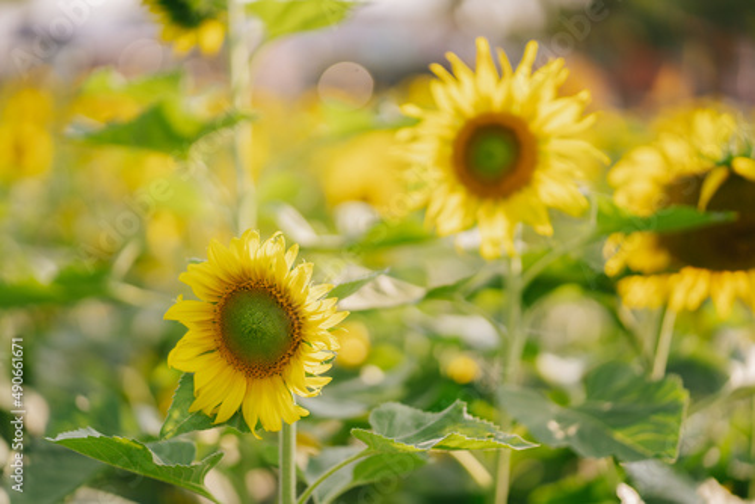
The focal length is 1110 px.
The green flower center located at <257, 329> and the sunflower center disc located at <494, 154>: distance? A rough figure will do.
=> approximately 29 cm
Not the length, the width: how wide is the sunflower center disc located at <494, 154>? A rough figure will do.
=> approximately 7 cm
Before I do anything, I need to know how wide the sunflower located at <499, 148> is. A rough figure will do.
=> approximately 16 cm
